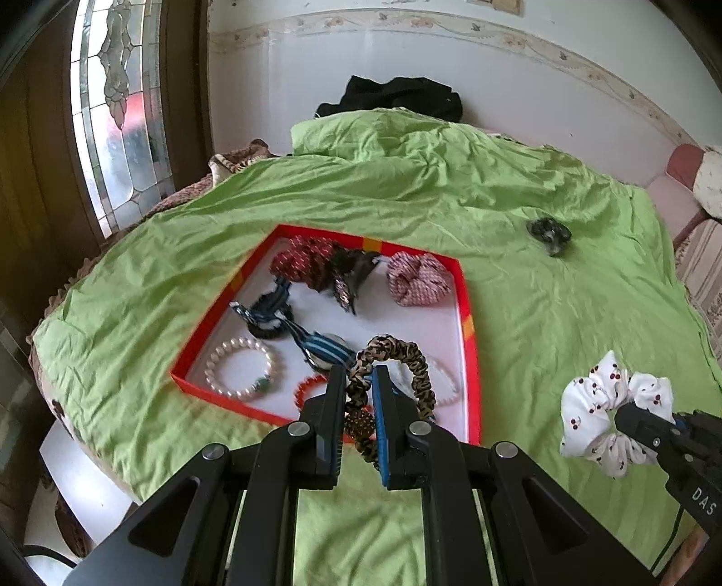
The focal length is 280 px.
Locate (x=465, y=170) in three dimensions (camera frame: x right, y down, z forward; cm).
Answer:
(23.5, -27.7, 55.2)

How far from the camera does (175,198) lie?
53.9cm

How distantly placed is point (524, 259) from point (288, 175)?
19.95 inches

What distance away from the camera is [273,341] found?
0.853 feet

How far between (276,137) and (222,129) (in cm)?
28.0

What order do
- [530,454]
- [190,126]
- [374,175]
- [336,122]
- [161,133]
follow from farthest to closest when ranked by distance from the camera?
1. [190,126]
2. [161,133]
3. [336,122]
4. [374,175]
5. [530,454]

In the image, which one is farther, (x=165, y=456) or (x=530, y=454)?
(x=530, y=454)

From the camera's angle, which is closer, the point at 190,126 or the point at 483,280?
the point at 483,280

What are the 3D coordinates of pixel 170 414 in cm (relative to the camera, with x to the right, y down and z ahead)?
(-16.6, 10.5, 18.3)

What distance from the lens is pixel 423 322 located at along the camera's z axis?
30.2 cm

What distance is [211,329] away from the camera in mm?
253

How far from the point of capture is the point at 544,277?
0.400 meters

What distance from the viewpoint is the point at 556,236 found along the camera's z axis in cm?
44.5

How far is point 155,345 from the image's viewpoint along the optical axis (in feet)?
0.759

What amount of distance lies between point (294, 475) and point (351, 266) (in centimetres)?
25.7

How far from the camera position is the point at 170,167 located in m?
0.797

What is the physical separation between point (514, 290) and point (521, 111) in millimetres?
704

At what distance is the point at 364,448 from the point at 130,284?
1.254 ft

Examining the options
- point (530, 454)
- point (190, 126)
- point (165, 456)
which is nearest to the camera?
point (165, 456)

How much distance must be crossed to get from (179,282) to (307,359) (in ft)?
0.645

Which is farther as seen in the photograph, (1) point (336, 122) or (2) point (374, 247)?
(1) point (336, 122)

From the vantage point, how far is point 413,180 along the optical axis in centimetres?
56.8

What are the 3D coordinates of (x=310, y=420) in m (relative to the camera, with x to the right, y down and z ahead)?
(-0.017, 0.042, 0.083)
